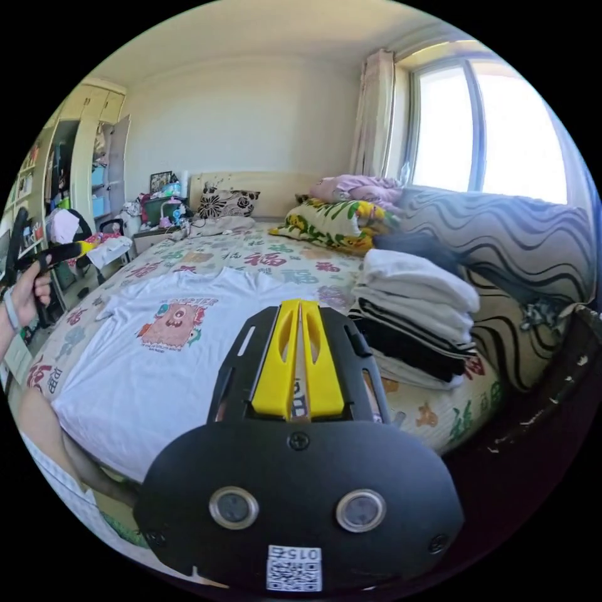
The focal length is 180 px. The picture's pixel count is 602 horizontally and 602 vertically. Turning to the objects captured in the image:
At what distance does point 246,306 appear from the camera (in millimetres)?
539

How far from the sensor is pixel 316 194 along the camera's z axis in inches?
52.90

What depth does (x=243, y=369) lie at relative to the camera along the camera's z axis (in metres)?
0.07

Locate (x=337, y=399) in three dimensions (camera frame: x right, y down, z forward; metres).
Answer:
(0.013, 0.036, 0.061)

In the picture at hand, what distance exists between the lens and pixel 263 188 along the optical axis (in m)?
1.77

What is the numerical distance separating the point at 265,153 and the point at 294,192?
2.024ft

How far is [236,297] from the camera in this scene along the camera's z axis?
0.57 metres

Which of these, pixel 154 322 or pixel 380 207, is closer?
pixel 154 322

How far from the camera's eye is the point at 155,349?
34.1cm

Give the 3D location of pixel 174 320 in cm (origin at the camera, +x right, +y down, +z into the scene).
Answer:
(-37.8, 4.3, 44.0)

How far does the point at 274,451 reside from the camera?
0.136 ft

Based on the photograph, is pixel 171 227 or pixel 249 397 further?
pixel 171 227

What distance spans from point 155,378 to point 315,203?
148.3cm

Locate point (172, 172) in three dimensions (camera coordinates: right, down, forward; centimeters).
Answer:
(-160.2, -163.9, 143.7)

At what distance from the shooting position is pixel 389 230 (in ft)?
3.48

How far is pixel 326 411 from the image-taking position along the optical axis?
5.8cm

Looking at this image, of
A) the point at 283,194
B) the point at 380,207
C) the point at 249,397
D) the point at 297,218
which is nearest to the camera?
the point at 249,397

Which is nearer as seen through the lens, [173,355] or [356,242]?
[173,355]

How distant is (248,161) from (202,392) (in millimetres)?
2344

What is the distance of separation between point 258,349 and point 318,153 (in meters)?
2.45

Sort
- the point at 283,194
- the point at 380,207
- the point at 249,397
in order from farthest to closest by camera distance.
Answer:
the point at 283,194 > the point at 380,207 > the point at 249,397

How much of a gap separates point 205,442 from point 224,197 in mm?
2140

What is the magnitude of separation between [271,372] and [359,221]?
115.1cm
